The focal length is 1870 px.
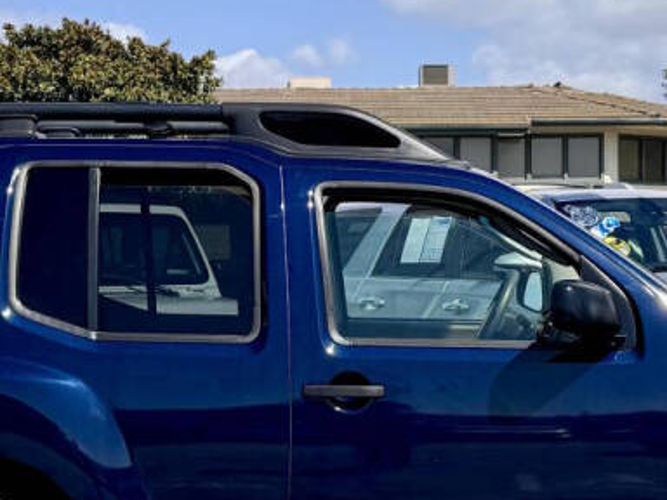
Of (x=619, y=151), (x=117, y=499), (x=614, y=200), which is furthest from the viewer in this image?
(x=619, y=151)

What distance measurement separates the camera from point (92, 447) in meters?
5.80

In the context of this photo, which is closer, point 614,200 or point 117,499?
point 117,499

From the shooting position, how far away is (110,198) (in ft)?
20.0

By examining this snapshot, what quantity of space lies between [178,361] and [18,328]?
1.71 ft

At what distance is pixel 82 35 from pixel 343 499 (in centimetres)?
4967

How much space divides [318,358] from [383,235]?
52cm

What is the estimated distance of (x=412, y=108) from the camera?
48.1 m

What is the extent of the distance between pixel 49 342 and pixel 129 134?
32.7 inches

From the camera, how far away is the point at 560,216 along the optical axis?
6.14 meters

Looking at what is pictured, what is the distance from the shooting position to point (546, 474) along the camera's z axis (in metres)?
5.82

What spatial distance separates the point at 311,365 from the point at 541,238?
88cm

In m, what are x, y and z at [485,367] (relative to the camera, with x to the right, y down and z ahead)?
(0.48, 0.37, 5.85)

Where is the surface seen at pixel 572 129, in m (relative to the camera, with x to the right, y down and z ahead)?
(6.13, -3.09, 48.17)

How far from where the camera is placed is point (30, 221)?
6.06 m

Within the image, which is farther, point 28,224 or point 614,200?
point 614,200

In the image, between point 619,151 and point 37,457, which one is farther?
point 619,151

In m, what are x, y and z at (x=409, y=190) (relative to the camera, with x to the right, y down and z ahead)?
(0.25, -0.20, 6.14)

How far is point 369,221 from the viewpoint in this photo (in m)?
6.17

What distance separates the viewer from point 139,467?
19.1 ft

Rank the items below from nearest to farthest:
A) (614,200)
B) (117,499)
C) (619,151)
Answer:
(117,499) → (614,200) → (619,151)

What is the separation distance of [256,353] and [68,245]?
0.71 meters

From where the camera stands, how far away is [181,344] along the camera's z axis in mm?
5908
